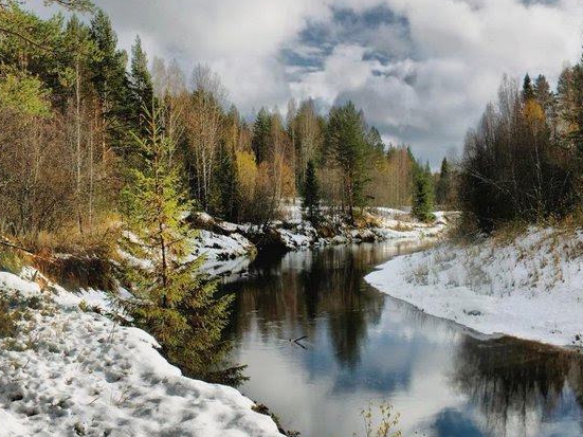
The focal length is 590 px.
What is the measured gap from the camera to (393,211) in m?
76.9

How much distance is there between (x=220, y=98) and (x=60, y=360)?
1932 inches

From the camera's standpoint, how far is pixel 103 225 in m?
25.6

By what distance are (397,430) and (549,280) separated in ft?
46.0

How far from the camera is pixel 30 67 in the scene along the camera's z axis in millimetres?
30345

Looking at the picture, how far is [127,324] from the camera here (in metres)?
10.3

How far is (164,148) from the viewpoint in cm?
1068

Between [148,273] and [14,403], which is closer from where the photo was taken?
[14,403]

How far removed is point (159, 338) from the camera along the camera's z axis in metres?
10.4

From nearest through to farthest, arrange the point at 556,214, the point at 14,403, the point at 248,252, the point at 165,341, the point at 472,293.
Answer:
the point at 14,403 → the point at 165,341 → the point at 472,293 → the point at 556,214 → the point at 248,252

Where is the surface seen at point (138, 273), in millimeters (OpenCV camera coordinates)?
(-2900, 1019, 10839)

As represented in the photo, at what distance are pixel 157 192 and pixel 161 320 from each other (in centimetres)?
235

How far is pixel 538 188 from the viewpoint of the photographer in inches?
1144

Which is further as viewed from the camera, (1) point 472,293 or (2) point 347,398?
(1) point 472,293

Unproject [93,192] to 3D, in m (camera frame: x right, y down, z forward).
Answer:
(-10.20, -1.36, 29.29)

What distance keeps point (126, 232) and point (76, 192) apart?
2.83 metres

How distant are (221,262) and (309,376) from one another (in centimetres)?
2206

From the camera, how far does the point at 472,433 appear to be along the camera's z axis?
10.8 meters

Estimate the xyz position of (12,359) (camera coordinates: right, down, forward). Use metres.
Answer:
(-3.87, 1.94, 7.89)

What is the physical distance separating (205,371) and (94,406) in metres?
3.44

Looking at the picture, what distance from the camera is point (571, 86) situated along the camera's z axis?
37.5 metres

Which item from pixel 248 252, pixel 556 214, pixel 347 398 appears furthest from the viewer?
pixel 248 252

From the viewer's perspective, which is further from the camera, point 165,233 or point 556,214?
point 556,214
